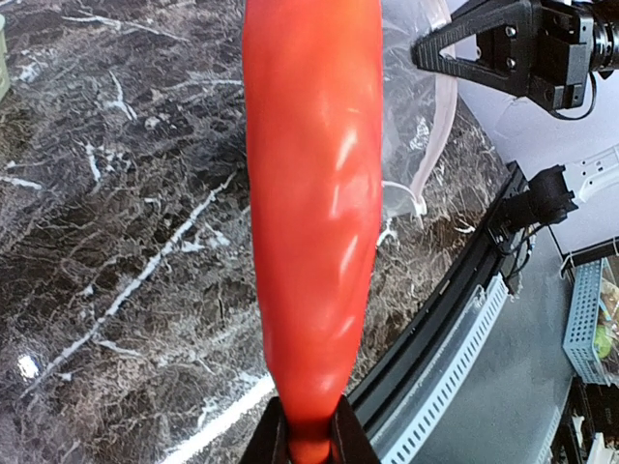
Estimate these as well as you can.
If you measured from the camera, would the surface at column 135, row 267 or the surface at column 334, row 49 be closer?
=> surface at column 334, row 49
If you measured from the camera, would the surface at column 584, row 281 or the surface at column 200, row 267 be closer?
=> surface at column 200, row 267
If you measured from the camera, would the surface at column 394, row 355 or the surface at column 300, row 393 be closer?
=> surface at column 300, row 393
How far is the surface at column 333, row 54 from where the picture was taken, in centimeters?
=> 7
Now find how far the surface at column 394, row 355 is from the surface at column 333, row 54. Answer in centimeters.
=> 33
